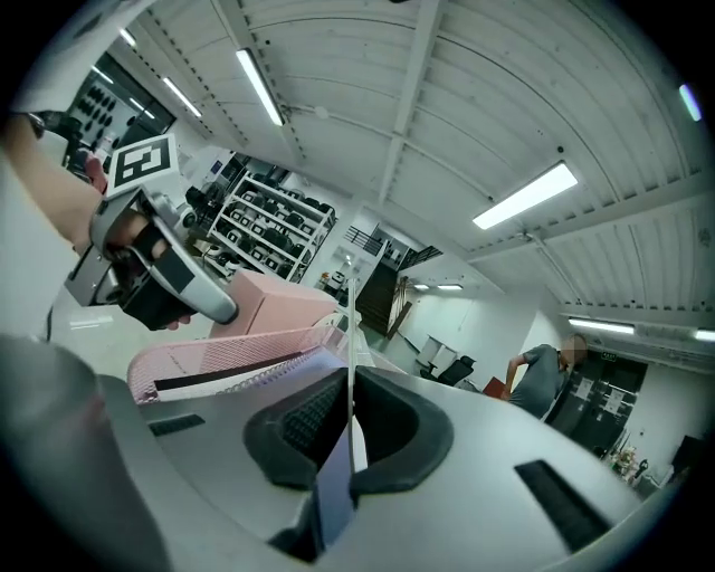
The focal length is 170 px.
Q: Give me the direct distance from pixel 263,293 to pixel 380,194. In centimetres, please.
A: 307.2 cm
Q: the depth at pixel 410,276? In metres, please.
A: 5.470 m
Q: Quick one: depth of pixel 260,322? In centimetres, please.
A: 17.7 cm
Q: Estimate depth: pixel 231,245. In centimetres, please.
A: 277.6 cm
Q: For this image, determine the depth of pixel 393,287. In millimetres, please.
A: 5033 mm
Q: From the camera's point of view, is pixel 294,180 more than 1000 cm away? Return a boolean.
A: False
